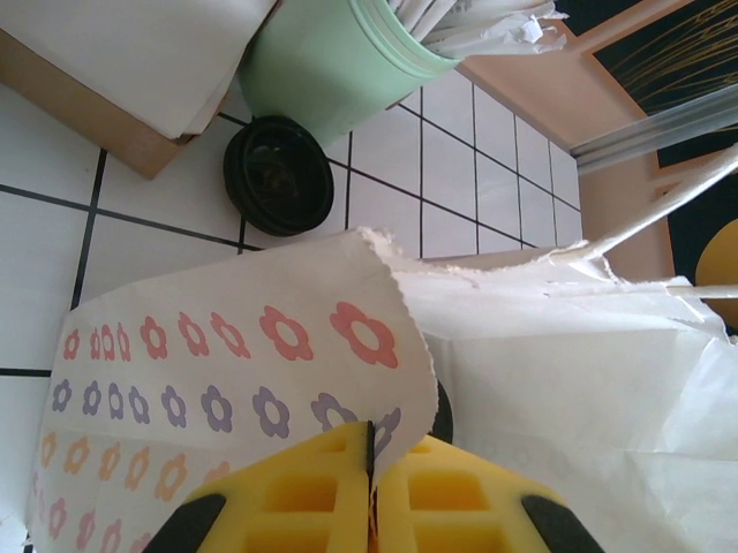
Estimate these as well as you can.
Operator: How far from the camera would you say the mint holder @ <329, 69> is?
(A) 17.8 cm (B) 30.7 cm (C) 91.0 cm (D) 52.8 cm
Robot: (B)
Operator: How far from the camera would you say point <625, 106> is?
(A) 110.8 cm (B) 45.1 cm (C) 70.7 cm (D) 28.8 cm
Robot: (C)
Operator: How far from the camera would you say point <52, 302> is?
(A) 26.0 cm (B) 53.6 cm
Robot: (A)
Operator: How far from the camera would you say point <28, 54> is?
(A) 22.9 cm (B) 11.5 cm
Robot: (A)
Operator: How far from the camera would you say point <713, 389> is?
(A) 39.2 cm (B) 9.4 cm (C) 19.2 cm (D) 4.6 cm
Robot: (C)
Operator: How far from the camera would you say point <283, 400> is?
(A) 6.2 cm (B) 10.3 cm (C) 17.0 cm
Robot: (B)
